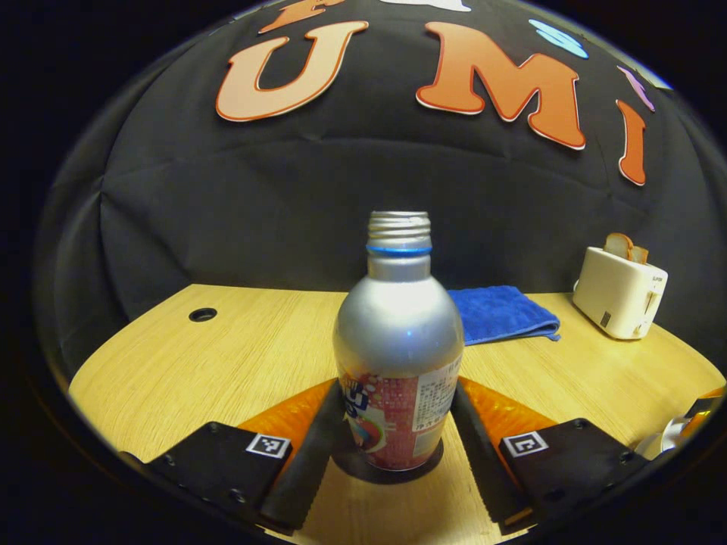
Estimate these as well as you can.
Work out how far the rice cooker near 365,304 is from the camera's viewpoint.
I don't see any rice cooker in this image.

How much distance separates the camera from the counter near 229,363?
22.6 cm

